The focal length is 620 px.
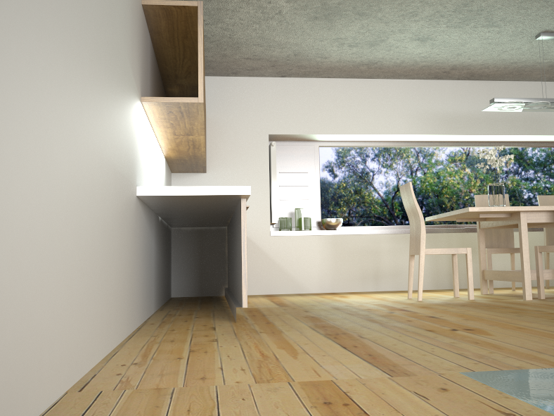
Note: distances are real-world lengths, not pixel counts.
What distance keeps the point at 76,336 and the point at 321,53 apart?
4.85 metres

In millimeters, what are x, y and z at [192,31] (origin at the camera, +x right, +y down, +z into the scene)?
(-590, -1239, 4343)

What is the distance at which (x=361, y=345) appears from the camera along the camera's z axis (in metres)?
2.63

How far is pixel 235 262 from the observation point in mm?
4633

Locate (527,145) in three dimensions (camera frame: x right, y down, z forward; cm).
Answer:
(316, -79, 777)

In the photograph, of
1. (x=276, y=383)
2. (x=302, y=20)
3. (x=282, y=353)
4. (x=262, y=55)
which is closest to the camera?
(x=276, y=383)

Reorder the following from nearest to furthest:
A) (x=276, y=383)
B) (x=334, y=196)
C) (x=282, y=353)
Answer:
(x=276, y=383), (x=282, y=353), (x=334, y=196)

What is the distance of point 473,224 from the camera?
7605mm

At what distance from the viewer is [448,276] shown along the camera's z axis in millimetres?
7103

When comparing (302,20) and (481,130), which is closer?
(302,20)

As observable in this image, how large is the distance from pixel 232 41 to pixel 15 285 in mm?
4890

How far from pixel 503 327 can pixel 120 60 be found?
7.56ft

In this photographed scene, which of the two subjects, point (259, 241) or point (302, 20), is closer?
point (302, 20)

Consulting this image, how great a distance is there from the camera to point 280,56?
20.9ft

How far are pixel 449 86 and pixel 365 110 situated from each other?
1.07 meters

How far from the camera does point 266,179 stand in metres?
6.98

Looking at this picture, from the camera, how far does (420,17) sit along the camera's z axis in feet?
17.7

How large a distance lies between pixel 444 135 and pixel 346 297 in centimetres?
249

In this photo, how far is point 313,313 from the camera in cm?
428

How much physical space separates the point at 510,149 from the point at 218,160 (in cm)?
370

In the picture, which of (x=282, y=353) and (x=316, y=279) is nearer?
(x=282, y=353)

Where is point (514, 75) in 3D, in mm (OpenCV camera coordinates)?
(2773, -1544, 7173)

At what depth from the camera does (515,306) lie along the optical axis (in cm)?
446
